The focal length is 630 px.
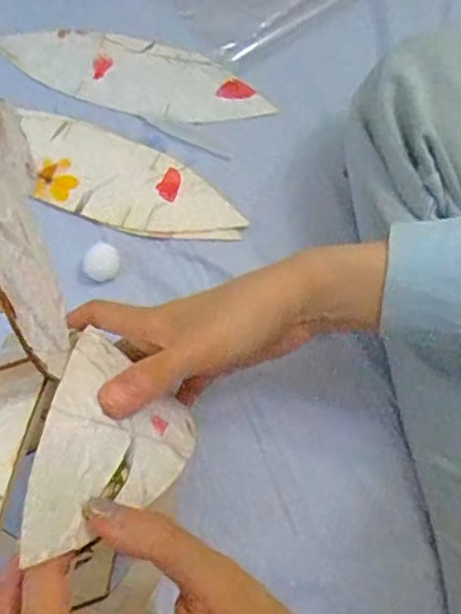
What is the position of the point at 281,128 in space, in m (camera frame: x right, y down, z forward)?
(0.046, -0.161, 0.568)

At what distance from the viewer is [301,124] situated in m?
0.568

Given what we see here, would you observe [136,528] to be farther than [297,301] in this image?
No

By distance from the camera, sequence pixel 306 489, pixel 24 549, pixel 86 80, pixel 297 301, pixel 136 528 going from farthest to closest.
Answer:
pixel 86 80, pixel 306 489, pixel 297 301, pixel 136 528, pixel 24 549

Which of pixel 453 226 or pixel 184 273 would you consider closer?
pixel 453 226

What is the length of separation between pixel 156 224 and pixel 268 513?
0.239 m

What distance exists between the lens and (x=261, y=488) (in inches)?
17.97

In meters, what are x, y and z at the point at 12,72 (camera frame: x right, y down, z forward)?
(-0.205, -0.222, 0.578)

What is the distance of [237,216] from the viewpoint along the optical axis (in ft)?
1.715

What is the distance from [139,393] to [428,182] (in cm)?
23.3

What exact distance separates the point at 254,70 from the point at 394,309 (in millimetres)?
323

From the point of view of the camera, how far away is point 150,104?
0.570 metres

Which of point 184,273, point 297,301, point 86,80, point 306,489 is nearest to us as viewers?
point 297,301

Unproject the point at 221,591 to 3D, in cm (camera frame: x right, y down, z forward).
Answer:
(-0.4, 11.4, 26.1)

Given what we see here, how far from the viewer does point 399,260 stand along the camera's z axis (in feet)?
1.166

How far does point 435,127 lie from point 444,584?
29.2 centimetres

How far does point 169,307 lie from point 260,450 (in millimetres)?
149

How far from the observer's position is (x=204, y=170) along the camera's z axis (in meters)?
0.546

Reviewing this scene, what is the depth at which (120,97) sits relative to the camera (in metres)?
0.573

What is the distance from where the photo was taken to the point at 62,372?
10.83 inches

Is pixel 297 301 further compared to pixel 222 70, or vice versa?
pixel 222 70

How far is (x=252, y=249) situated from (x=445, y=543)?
0.251 meters

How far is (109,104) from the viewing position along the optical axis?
0.572 m
